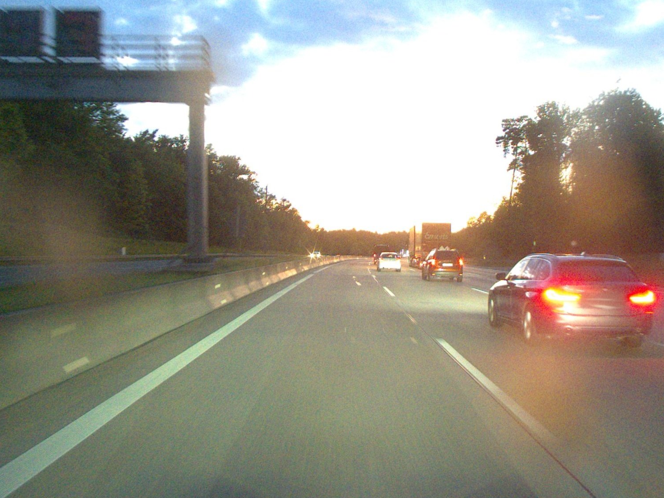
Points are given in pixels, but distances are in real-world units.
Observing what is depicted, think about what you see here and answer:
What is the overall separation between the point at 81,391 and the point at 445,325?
8.17 metres

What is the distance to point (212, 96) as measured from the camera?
23331 mm

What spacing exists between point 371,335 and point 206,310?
564cm

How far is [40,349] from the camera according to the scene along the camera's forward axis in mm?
7876

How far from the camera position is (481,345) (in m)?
11.0

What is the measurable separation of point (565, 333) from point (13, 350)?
7.13 meters

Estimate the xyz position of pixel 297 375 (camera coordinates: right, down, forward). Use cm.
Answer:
(-39, 139, 828)

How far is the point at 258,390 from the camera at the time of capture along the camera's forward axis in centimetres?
744

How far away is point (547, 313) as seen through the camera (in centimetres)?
1073

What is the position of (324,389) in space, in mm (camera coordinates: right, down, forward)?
(-74, 1389, 7442)

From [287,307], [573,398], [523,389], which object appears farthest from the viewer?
[287,307]

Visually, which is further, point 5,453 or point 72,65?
point 72,65

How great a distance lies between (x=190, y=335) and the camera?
39.3 feet

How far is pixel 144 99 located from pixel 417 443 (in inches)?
798

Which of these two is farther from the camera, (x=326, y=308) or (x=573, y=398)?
(x=326, y=308)

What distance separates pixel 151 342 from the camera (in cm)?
1105

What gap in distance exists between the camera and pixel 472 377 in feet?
27.1

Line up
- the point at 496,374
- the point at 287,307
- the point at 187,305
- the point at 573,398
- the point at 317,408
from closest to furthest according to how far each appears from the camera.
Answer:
the point at 317,408, the point at 573,398, the point at 496,374, the point at 187,305, the point at 287,307

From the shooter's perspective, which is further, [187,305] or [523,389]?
[187,305]

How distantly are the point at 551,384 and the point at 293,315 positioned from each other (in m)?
8.53

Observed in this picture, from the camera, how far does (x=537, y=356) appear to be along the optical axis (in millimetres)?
10086

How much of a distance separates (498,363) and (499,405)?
2.52 meters

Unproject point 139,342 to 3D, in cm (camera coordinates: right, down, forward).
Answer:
(-292, 135, 1098)
